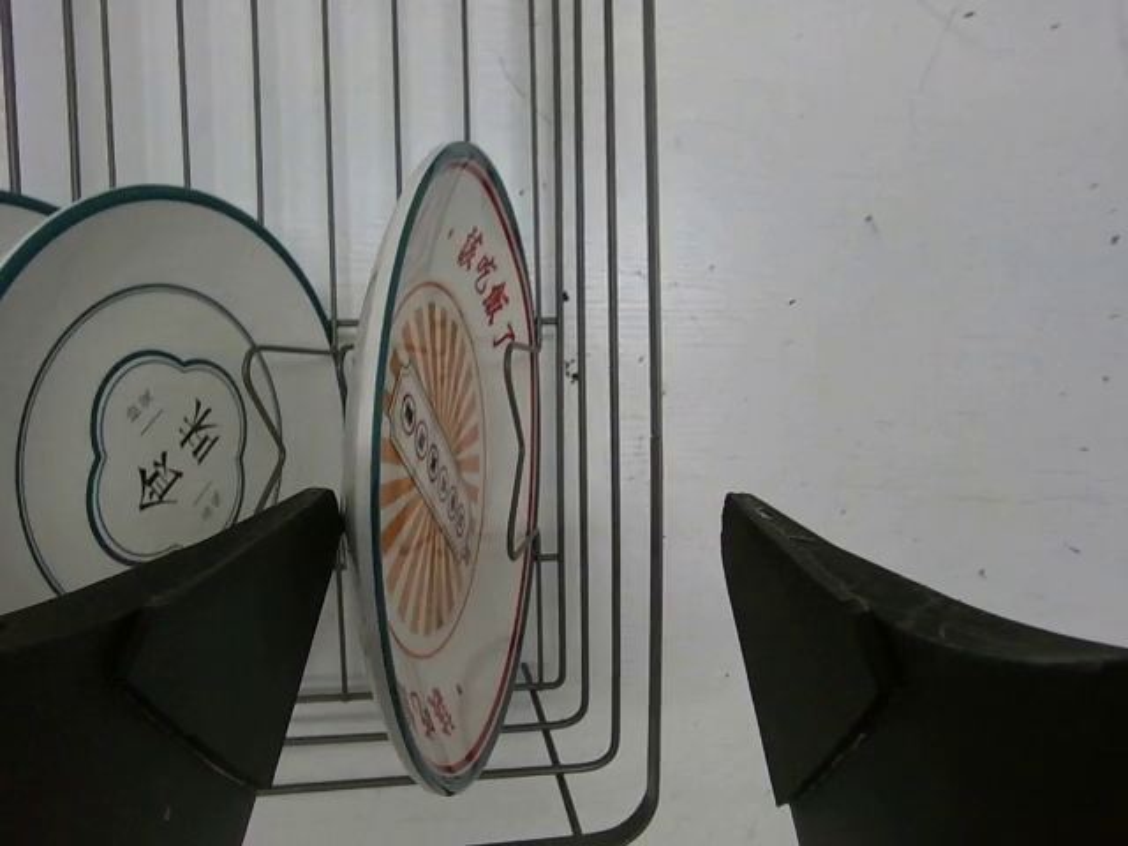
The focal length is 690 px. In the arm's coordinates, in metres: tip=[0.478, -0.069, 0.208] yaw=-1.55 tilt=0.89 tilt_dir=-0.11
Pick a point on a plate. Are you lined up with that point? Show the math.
Plate: at (425, 612)
Spot straight below the gripper: (482, 461)
Gap right in the image ~ -0.024 m
Gap up in the image ~ -0.040 m
Image right, in the arm's axes = (cos(yaw), sin(yaw)) = (cos(-1.55), sin(-1.55)) = (0.021, -1.000)
Image up, in the arm's axes = (-sin(yaw), cos(yaw)) = (1.000, 0.021)
Move = gap right * image right + gap up * image up = -0.024 * (0.021, -1.000) + (-0.040) * (1.000, 0.021) = (-0.041, 0.023) m
Target = tip + move = (0.478, -0.069) + (-0.041, 0.023) = (0.437, -0.046) m
Length of the move = sqrt((-0.041)**2 + 0.023**2) = 0.047 m
Lined up (within 0.02 m)? 0.047 >= 0.02, so no
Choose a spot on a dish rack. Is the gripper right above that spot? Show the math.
Dish rack: at (182, 92)
Spot straight below the gripper: (482, 461)
Gap right in the image ~ -0.137 m
Gap up in the image ~ 0.169 m
Image right, in the arm's axes = (cos(yaw), sin(yaw)) = (cos(-1.55), sin(-1.55)) = (0.021, -1.000)
Image up, in the arm's axes = (-sin(yaw), cos(yaw)) = (1.000, 0.021)
Move = gap right * image right + gap up * image up = -0.137 * (0.021, -1.000) + 0.169 * (1.000, 0.021) = (0.166, 0.141) m
Target = tip + move = (0.478, -0.069) + (0.166, 0.141) = (0.644, 0.072) m
Length of the move = sqrt(0.166**2 + 0.141**2) = 0.218 m
Lined up (within 0.02 m)? 0.218 >= 0.02, so no
